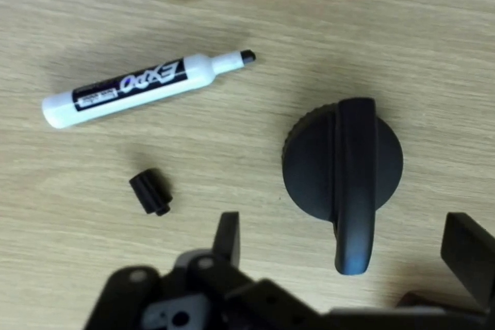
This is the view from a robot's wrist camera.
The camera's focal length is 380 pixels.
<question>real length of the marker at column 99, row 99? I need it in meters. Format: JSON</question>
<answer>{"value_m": 0.117}</answer>
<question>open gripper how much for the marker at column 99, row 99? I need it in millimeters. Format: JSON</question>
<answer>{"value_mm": 16}</answer>
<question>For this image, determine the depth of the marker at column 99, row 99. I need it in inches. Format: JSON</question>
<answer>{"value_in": 7.9}</answer>
